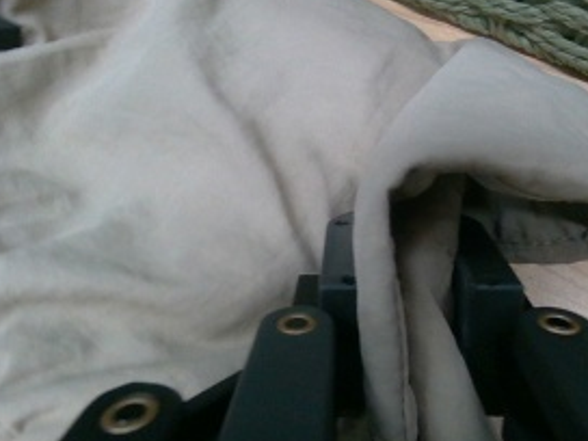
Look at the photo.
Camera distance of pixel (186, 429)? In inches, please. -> about 2.5 in
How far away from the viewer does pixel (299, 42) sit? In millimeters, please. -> about 134 mm
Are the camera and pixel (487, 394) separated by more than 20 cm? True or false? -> false
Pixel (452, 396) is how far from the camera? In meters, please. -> about 0.067 m
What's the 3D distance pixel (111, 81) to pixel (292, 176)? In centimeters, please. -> about 6.3 cm
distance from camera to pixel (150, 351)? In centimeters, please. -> about 9.6 cm
